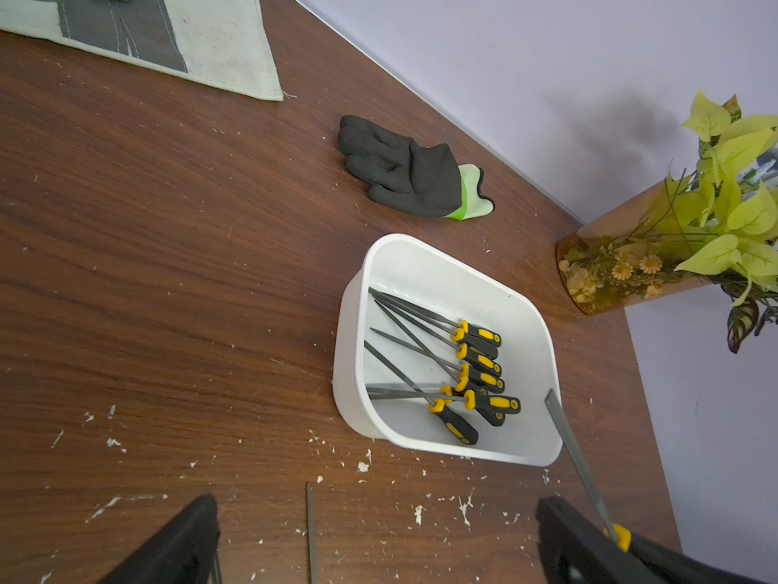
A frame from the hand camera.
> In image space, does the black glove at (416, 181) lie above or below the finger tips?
Above.
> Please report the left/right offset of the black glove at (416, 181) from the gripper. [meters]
0.052 m right.
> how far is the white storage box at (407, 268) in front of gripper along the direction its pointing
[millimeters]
239 mm.
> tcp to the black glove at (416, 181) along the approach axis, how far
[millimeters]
357 mm.
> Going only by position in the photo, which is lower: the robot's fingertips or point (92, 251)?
The robot's fingertips.
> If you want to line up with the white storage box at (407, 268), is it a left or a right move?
Right.
